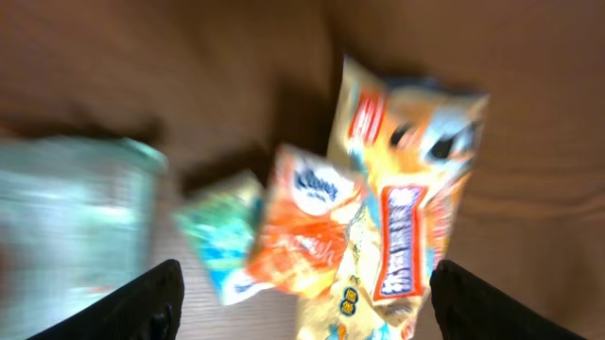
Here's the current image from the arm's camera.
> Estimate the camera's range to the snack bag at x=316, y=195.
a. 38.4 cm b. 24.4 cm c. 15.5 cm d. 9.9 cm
c
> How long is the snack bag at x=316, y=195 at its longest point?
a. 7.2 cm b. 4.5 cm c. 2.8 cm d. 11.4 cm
a
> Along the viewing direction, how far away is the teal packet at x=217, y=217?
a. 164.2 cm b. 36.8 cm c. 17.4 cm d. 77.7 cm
c
